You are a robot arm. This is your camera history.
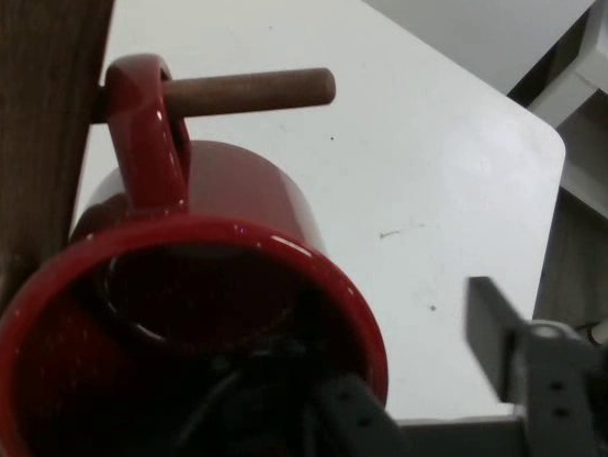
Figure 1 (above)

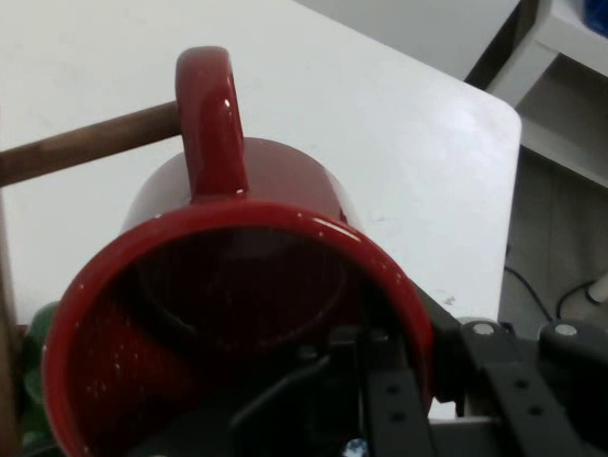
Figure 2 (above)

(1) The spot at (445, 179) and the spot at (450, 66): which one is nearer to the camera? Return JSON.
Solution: {"result": "spot at (445, 179)"}
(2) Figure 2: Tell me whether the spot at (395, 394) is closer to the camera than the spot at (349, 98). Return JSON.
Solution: {"result": true}
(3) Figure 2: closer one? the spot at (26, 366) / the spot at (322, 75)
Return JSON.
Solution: {"result": "spot at (26, 366)"}
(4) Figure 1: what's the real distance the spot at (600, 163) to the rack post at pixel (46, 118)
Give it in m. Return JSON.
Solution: {"result_m": 1.395}
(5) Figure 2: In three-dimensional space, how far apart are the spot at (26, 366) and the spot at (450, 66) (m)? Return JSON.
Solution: {"result_m": 1.026}
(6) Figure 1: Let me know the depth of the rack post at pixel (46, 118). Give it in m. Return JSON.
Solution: {"result_m": 0.160}
